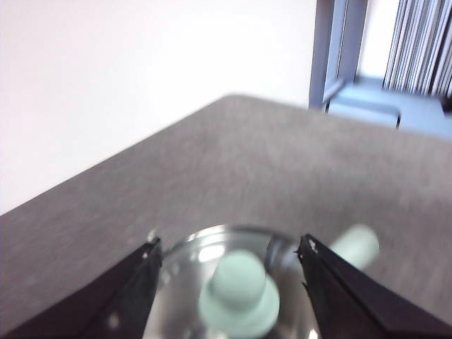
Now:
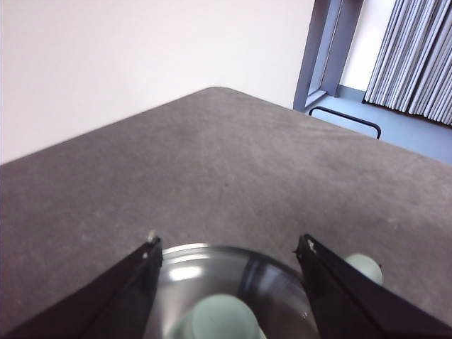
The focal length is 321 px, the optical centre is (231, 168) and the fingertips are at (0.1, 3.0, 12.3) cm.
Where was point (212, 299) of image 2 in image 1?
[233, 258]
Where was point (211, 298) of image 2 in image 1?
[232, 257]
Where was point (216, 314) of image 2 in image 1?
[236, 267]
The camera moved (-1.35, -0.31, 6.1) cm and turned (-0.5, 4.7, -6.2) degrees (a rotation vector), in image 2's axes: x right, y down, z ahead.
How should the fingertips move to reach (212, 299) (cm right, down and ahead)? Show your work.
Match in image 1: (233, 258)
Lens distortion: small
With the camera's turn undone = (233, 258) rotated by (0.5, -4.7, 6.2) degrees = (197, 254)
Shift in y = 254 - 299 = -45 px
Pixels from centre = 254 - 168 = 86 px
Depth = (focal length · move down - pixels from centre · move ahead) / shift = (321 · (-0.31) - 86 · 6.1) / (-45) = (-99.51 - 524.6) / (-45) = -624.11 / (-45) = 13.9 cm
Right of the camera = (x - centre x) · depth / focal length = (212 - 231) · 13.9 / 321 = -0.8 cm
Down from the camera = (y - centre y) · depth / focal length = (299 - 168) · 13.9 / 321 = 5.7 cm
Offset = (right, down, depth) - fingertips = (-0.8, 5.7, 13.9) - (0.1, 3.0, 12.3) = (-0.9, 2.7, 1.6) cm
Between the fingers? no
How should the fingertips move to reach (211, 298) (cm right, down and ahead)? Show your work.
Match in image 1: (232, 257)
Lens distortion: small
With the camera's turn undone = (232, 257) rotated by (0.5, -4.7, 6.2) degrees = (196, 253)
Shift in y = 253 - 298 = -45 px
Pixels from centre = 253 - 168 = 85 px
Depth = (focal length · move down - pixels from centre · move ahead) / shift = (321 · (-0.31) - 85 · 6.1) / (-45) = (-99.51 - 518.5) / (-45) = -618.01 / (-45) = 13.7 cm
Right of the camera = (x - centre x) · depth / focal length = (211 - 231) · 13.7 / 321 = -0.9 cm
Down from the camera = (y - centre y) · depth / focal length = (298 - 168) · 13.7 / 321 = 5.5 cm
Offset = (right, down, depth) - fingertips = (-0.9, 5.5, 13.7) - (0.1, 3.0, 12.3) = (-1.0, 2.5, 1.4) cm
Between the fingers? no
